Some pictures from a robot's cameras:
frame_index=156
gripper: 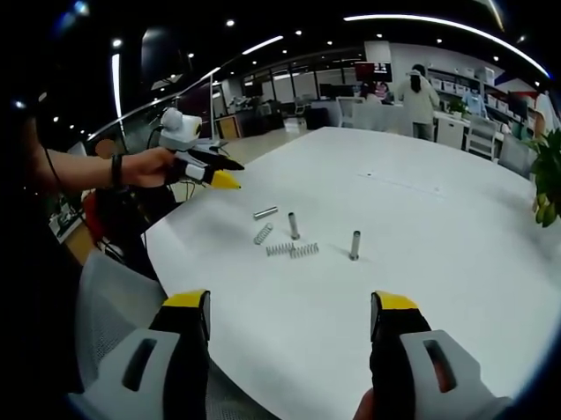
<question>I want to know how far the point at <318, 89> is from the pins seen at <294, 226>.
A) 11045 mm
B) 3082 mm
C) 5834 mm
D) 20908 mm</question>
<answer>C</answer>
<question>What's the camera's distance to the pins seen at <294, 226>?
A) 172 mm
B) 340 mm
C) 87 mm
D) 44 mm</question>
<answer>B</answer>
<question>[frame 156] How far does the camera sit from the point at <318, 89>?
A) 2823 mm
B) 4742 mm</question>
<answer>B</answer>
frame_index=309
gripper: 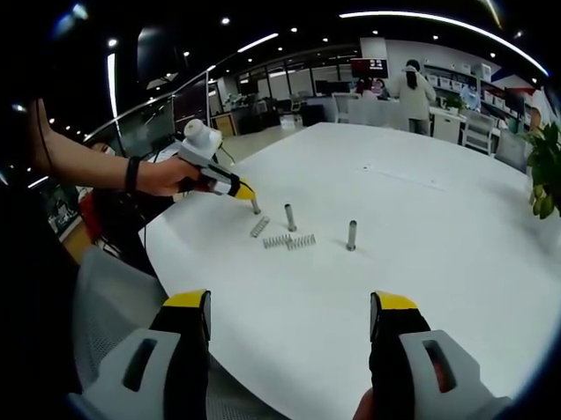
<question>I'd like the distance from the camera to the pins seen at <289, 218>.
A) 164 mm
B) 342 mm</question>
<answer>B</answer>
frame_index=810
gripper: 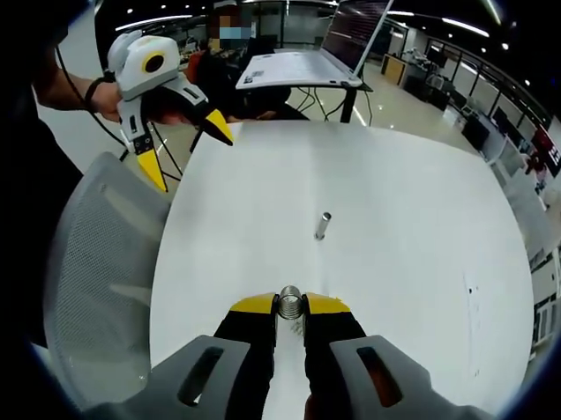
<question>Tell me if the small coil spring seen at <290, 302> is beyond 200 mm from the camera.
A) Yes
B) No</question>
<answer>B</answer>
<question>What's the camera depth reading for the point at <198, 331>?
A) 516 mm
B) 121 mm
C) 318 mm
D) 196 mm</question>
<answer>D</answer>
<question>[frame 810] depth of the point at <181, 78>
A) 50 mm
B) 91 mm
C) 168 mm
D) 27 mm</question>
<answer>C</answer>
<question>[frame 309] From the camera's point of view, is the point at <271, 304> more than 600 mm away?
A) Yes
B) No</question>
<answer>B</answer>
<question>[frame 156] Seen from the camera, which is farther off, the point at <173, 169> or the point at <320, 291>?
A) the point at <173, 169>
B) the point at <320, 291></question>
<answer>A</answer>
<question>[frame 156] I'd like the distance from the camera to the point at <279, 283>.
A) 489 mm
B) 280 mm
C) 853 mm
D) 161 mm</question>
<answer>B</answer>
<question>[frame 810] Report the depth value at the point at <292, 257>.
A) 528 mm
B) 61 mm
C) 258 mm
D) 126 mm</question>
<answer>C</answer>
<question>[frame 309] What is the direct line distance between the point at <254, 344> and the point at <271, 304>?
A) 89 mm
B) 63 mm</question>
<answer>B</answer>
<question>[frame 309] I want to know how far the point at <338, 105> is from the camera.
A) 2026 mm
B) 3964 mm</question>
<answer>A</answer>
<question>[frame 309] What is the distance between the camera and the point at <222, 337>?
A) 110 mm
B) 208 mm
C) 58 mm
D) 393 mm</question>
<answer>B</answer>
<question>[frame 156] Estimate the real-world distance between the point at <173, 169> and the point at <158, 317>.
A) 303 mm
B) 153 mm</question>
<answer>A</answer>
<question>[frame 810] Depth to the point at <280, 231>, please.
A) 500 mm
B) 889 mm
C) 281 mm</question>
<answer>C</answer>
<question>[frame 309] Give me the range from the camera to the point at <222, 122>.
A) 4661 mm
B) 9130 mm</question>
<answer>A</answer>
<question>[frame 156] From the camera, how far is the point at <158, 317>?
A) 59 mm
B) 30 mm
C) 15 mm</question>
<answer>A</answer>
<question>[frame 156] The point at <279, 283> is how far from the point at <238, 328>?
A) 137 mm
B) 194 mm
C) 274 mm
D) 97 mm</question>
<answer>D</answer>
